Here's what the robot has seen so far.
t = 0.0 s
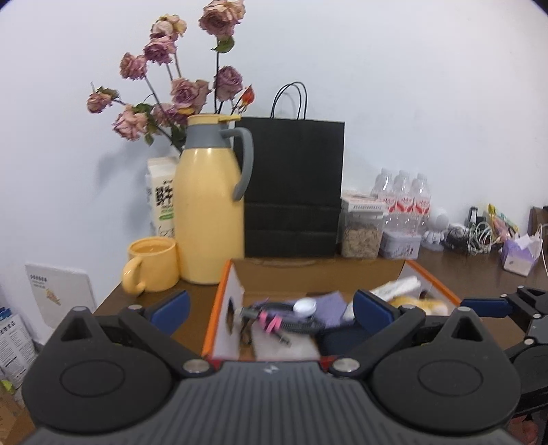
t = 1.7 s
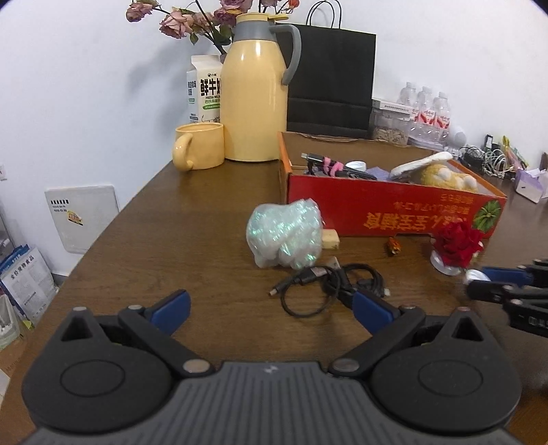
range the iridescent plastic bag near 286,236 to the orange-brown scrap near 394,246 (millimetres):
124
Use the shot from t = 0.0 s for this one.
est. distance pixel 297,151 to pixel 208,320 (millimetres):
397
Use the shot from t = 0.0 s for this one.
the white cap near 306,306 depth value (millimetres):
325
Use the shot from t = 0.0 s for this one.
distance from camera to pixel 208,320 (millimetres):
364
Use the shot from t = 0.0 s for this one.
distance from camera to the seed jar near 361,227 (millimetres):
589
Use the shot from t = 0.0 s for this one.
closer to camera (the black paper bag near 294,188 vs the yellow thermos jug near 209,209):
yellow thermos jug
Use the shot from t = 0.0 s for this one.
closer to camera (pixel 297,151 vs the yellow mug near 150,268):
yellow mug near 150,268
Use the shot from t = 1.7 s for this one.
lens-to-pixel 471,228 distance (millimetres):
211
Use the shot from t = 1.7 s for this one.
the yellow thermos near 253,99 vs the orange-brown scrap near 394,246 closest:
orange-brown scrap
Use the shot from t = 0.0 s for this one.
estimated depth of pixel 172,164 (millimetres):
515
